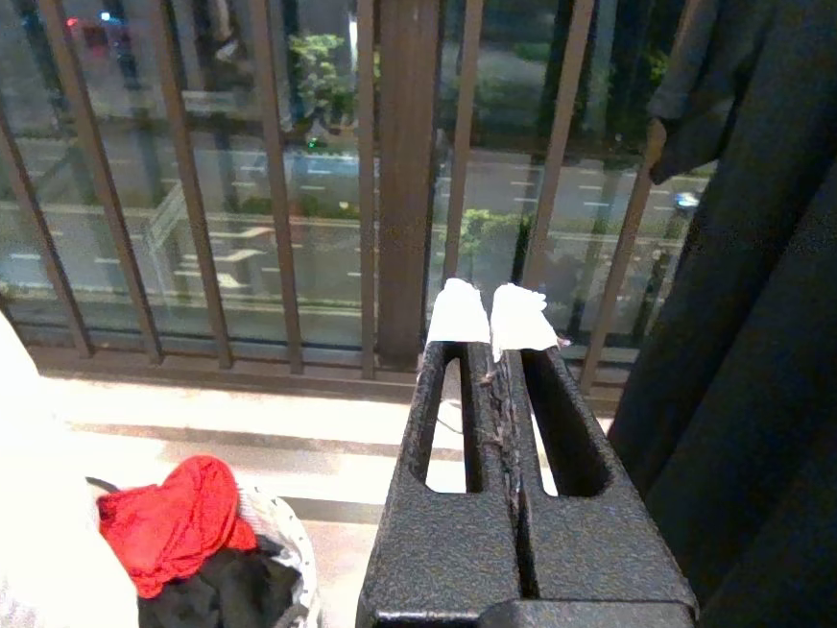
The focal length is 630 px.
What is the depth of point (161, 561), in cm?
80.4
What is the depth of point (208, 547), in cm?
84.2
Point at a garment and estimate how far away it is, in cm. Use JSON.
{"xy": [215, 611], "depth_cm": 79.1}
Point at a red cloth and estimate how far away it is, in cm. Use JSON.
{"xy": [173, 522], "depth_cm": 83.8}
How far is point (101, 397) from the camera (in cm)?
112.5
